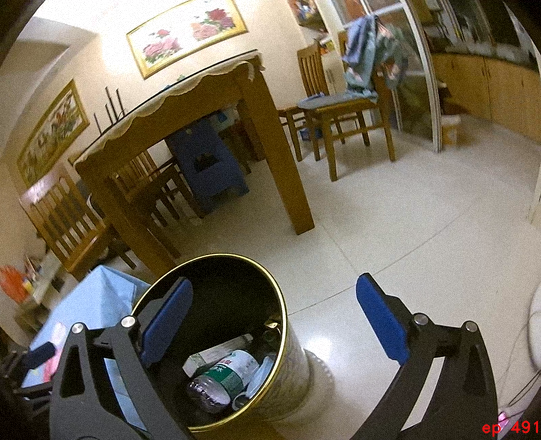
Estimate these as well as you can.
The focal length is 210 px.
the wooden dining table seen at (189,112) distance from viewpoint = 602 mm
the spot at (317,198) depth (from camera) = 1106 mm
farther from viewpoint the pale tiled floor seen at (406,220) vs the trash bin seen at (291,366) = The pale tiled floor
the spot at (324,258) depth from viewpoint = 785 mm
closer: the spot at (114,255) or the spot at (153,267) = The spot at (153,267)
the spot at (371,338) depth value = 481 mm
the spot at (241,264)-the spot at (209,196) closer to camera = The spot at (241,264)
